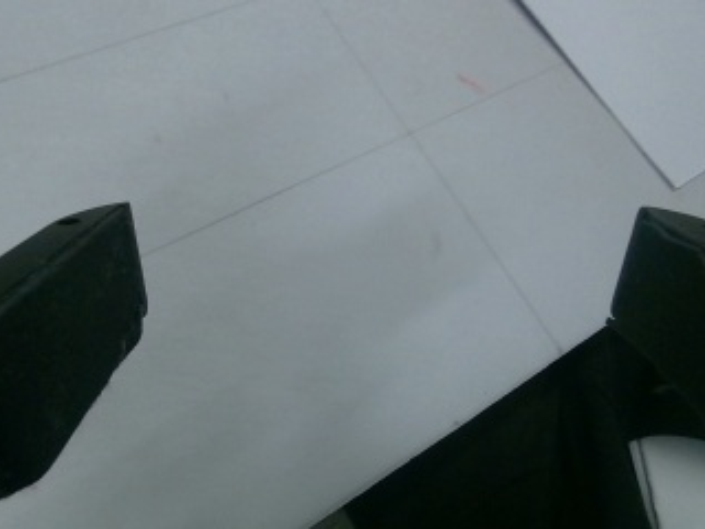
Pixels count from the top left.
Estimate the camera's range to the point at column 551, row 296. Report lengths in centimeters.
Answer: 18.8
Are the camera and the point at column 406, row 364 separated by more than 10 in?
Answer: no
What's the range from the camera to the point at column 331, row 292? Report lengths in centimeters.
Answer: 17.5
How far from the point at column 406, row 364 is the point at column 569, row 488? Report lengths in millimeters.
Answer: 69
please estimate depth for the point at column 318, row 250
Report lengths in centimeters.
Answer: 17.9
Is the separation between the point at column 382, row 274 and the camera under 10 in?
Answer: yes
